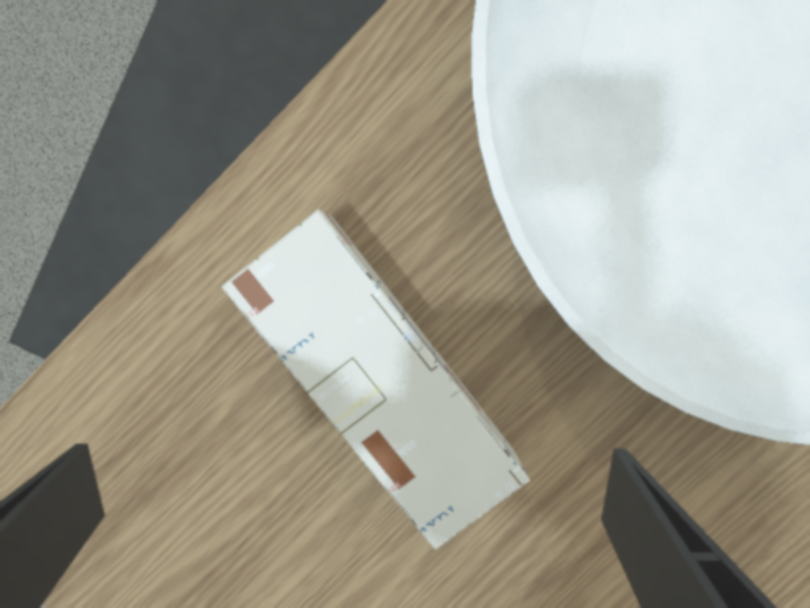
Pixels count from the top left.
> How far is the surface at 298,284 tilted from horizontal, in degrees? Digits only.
0
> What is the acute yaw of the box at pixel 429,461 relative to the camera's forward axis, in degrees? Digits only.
37
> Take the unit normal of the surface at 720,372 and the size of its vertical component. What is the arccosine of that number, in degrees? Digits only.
37
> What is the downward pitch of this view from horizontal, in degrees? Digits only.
84
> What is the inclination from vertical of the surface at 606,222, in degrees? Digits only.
63
